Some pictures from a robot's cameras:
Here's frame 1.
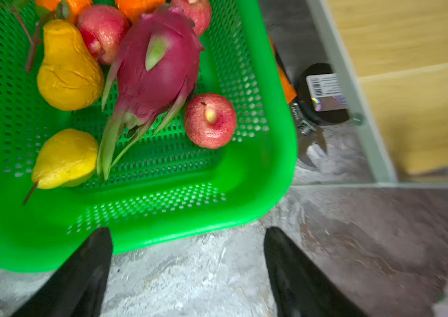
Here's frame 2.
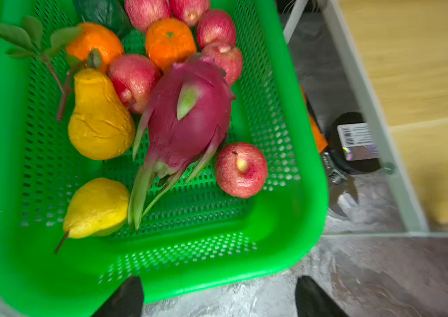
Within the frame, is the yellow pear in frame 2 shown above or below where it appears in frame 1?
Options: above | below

below

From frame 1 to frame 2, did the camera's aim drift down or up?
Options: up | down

up

